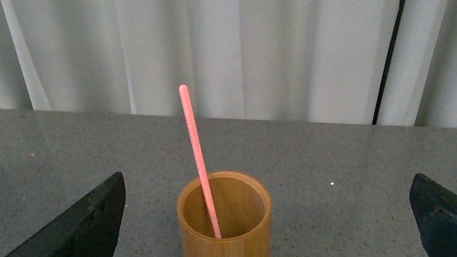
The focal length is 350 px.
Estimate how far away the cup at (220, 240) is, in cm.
28.2
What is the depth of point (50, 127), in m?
0.621
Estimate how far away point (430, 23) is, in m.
0.521
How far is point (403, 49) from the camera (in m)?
0.553
